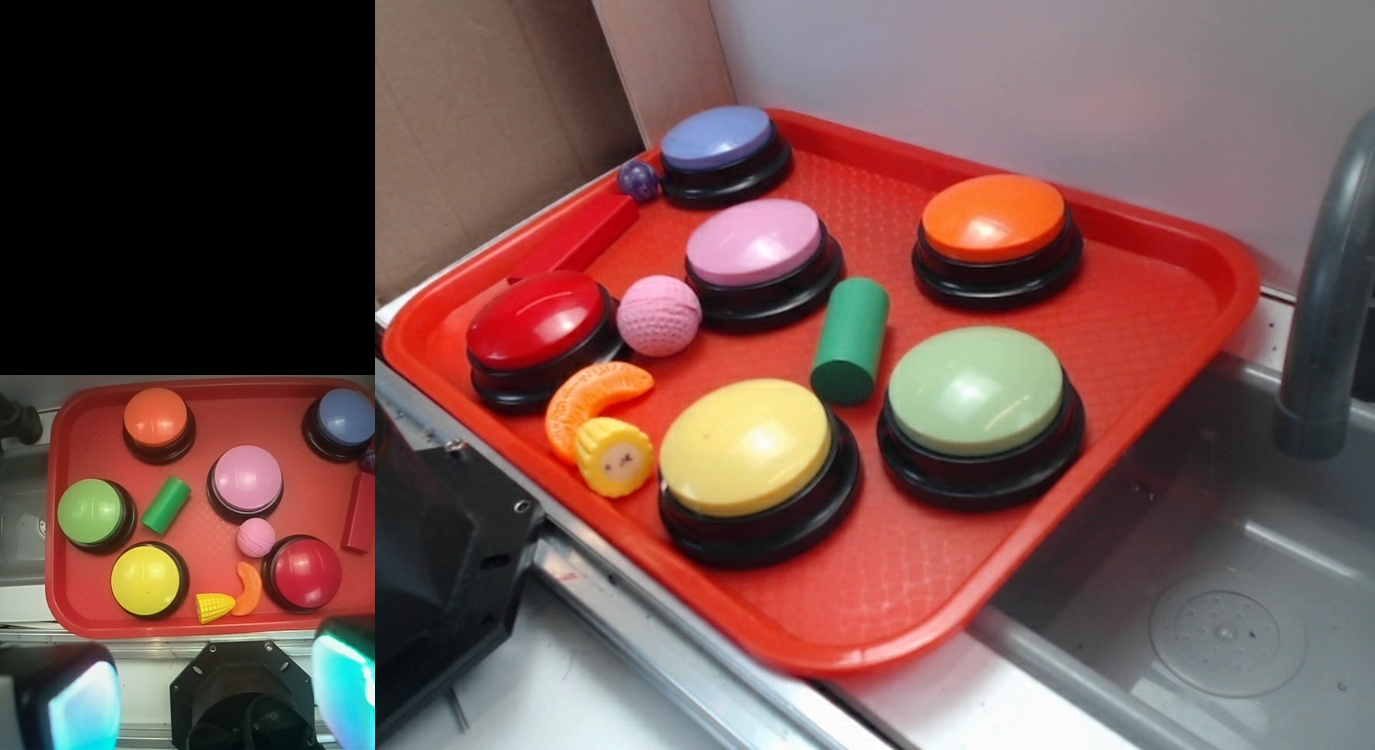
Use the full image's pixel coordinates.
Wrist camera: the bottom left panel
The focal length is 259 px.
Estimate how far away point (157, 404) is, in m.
0.271
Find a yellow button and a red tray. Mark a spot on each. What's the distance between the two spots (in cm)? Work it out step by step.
Yellow button: at (146, 580), depth ≈ 25.7 cm
Red tray: at (66, 602), depth ≈ 28.7 cm
Gap in the image plane ≈ 10.5 cm
Depth gap = 28.7 − 25.7 = 3.0 cm
Straight-line distance = √(gap in the image plane² + depth gap²) = √(10.5² + 3.0²) = 10.9 cm
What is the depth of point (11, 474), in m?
0.304
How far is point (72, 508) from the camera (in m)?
0.261
